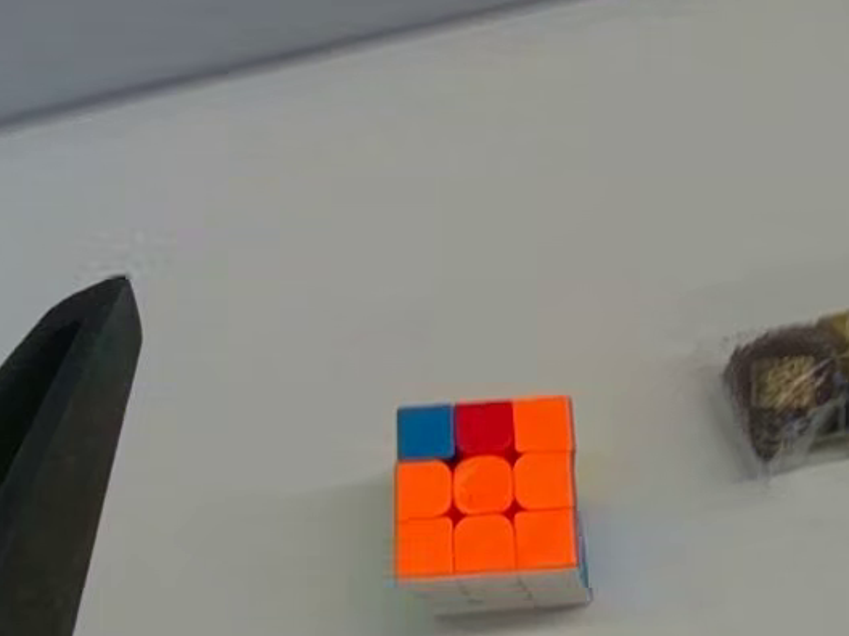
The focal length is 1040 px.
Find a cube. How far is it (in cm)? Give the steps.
Location: (488, 538)
Endpoints: (480, 402), (494, 609)
Apparent size = √((494 − 480)² + (609 − 402)²) = 207 px
Physical size ≈ 6.7 cm
Distance = focal length × physical size / apparent size = 1040 × 6.7 / 207 = 33.7 cm
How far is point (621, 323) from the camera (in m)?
0.40
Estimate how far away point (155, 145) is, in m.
0.47
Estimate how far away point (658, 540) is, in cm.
36.0
